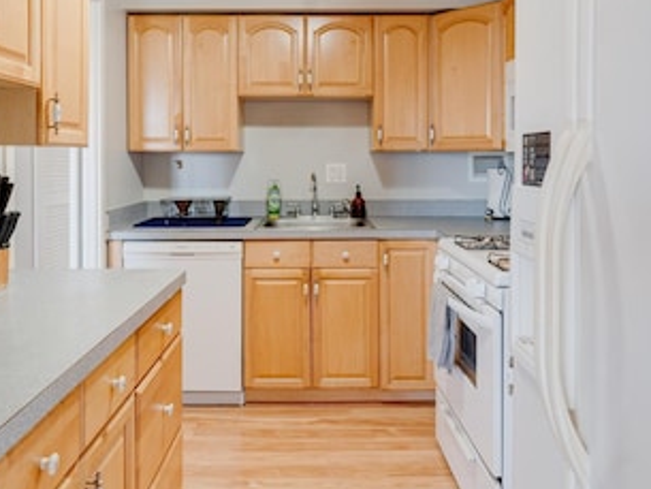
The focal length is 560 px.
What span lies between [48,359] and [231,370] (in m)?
2.00

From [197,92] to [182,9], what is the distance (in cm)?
48

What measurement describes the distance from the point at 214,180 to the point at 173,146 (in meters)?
0.40

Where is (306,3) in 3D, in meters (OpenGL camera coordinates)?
(-0.11, 1.36, -2.95)

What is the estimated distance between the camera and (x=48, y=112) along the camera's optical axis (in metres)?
1.50

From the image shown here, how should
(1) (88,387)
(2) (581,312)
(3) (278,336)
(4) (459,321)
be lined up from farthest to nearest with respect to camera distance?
(3) (278,336) > (4) (459,321) > (1) (88,387) > (2) (581,312)

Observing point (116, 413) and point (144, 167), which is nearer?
point (116, 413)

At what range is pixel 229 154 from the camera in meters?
3.42

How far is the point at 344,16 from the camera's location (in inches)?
119

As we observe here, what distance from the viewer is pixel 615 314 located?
0.84 meters

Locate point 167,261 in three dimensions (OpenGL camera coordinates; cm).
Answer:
(-82, -7, -291)

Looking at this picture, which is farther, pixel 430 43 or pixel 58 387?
pixel 430 43

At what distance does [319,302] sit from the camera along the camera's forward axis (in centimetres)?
300

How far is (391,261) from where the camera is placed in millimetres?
2969

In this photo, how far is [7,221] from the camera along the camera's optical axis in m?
1.54

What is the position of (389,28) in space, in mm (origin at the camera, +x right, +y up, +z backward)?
(363, 1243, -3037)

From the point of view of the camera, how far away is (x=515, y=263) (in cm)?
138

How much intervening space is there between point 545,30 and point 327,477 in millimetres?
1955

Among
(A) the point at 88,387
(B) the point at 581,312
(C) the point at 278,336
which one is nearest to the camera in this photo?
(B) the point at 581,312

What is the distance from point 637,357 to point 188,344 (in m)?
2.49

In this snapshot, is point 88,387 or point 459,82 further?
point 459,82

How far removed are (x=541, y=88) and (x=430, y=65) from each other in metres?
2.11

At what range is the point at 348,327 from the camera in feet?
9.89
